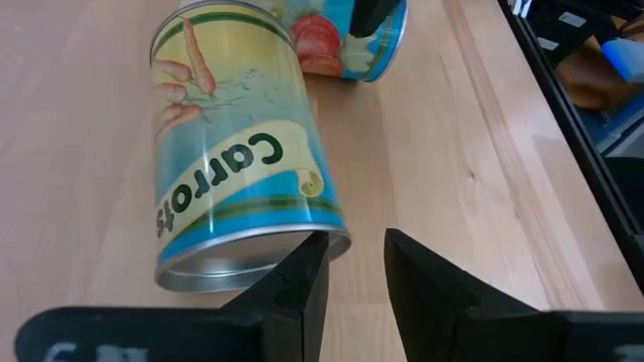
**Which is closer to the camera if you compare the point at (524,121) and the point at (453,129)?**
The point at (453,129)

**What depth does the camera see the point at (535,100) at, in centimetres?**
30.3 cm

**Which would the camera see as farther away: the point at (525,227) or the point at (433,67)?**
The point at (433,67)

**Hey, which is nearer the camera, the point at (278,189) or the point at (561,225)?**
The point at (278,189)

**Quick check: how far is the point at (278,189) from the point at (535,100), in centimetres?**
30.5 cm

